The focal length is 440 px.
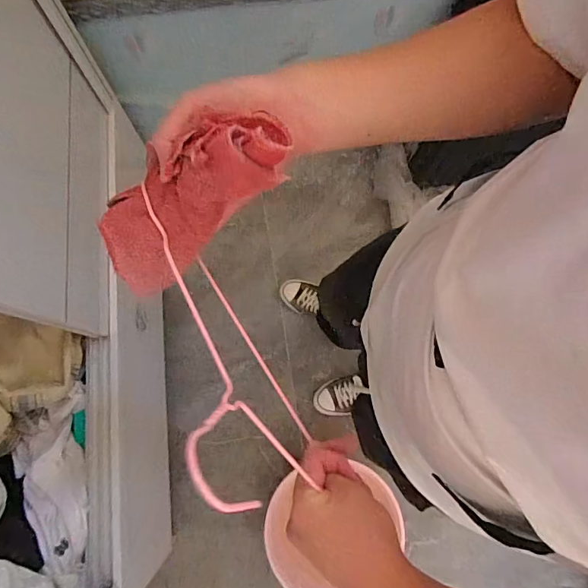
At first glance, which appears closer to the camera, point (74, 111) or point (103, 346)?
point (74, 111)

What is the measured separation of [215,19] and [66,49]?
0.349 metres

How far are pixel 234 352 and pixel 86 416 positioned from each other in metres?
0.509

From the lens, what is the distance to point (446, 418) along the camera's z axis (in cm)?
35.0

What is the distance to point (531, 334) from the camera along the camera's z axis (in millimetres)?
243

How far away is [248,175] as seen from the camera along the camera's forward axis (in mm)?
321

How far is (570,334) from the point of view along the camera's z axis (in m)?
0.223

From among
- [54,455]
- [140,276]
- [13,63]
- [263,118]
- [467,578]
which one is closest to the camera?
[263,118]

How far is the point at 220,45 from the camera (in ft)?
3.495

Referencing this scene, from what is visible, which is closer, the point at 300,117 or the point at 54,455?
the point at 300,117

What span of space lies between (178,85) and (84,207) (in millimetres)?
407

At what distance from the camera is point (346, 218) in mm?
1499

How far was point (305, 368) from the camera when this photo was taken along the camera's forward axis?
142.5cm

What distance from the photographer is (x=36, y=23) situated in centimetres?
75.3

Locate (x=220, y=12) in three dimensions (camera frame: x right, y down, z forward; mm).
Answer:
(-169, -649, 974)

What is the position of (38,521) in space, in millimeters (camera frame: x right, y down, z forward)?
(-470, 416, 820)

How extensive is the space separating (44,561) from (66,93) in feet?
2.962

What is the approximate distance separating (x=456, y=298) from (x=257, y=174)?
0.168 metres

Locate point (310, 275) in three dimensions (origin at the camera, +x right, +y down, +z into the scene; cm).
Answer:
(5.6, -6.8, 153.7)

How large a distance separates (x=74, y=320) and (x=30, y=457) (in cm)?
32.3

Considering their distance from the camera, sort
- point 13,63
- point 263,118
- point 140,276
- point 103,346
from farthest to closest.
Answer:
point 103,346, point 13,63, point 140,276, point 263,118

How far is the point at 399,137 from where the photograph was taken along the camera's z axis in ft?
1.198

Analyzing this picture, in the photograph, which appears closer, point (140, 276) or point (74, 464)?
point (140, 276)
